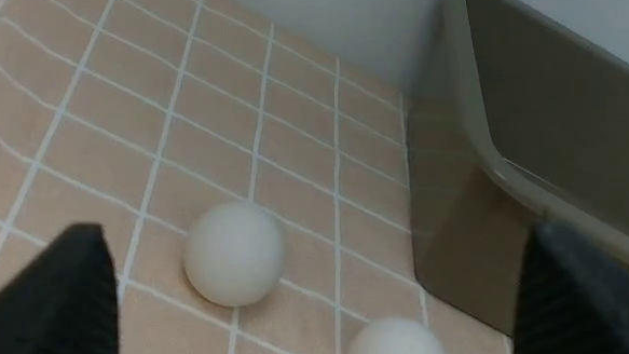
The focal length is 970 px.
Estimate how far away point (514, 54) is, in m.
0.585
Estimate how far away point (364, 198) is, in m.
0.499
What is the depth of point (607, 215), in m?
0.630
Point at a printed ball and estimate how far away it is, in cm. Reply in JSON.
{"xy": [233, 253], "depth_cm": 36.5}
